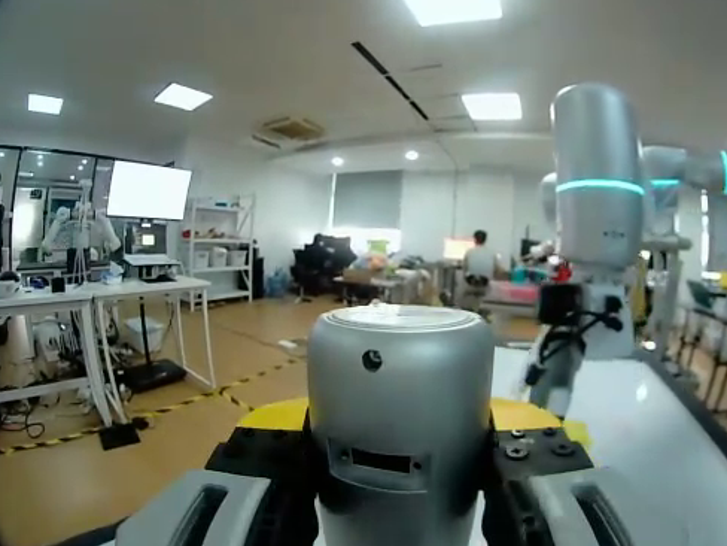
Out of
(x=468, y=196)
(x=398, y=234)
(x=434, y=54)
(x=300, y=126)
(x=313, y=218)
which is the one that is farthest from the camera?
(x=313, y=218)

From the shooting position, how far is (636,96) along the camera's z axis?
5.829 ft

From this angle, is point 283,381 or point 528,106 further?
point 528,106

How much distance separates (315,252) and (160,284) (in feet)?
14.178

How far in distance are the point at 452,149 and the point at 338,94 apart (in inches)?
78.23

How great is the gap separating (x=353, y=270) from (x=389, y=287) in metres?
0.356

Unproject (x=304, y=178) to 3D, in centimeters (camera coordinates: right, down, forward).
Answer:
(-119.4, -184.9, 598.7)

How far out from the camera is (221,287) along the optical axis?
4.800 metres

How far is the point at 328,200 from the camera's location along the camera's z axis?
6.441 meters

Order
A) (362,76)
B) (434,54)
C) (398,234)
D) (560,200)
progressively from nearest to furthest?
(560,200), (434,54), (362,76), (398,234)

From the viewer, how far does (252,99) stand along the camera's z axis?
3096 millimetres

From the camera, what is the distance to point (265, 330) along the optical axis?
341.6 cm

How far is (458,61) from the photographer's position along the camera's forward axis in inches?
86.20

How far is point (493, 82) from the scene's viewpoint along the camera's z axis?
2419 mm

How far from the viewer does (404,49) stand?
211.0cm

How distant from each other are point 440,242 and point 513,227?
125.3 cm

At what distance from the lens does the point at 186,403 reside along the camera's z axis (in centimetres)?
167.1

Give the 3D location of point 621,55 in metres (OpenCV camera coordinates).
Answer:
(1.929, -1.705, 1.368)

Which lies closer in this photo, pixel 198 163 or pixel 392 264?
pixel 392 264

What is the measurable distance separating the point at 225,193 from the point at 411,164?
3189 millimetres

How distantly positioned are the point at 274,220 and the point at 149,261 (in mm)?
4059

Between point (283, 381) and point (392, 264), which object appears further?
point (392, 264)

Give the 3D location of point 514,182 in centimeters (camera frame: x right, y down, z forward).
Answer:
(244.1, -148.3, 458.7)
